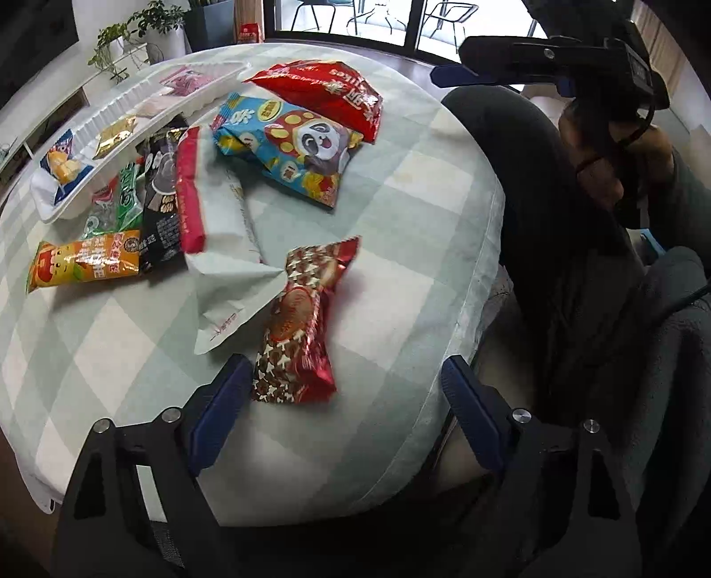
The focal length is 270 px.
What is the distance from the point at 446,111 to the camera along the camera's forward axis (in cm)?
24.1

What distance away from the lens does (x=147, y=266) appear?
0.407ft

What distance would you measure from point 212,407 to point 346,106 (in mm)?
214

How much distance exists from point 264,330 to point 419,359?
0.237 feet

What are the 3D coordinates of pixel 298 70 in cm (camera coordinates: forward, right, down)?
(17.0, -3.9, -17.4)

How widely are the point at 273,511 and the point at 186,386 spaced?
7.2 cm

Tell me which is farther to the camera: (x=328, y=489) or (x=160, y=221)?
(x=160, y=221)

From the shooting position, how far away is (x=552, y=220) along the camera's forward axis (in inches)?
6.77

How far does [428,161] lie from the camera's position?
0.192 meters

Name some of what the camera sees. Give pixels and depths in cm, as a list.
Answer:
- green-checked tablecloth (400, 267): 14.7 cm

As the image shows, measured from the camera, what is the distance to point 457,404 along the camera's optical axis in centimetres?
9.6

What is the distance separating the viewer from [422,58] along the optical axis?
1.534 meters

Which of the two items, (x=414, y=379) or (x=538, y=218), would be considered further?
(x=538, y=218)

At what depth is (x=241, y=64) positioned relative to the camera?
0.748ft

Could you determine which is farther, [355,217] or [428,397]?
[355,217]

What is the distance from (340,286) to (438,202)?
3.61 inches

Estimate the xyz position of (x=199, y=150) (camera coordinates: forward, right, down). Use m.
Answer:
(0.135, -0.089, -0.081)

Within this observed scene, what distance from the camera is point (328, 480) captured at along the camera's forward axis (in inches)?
3.78
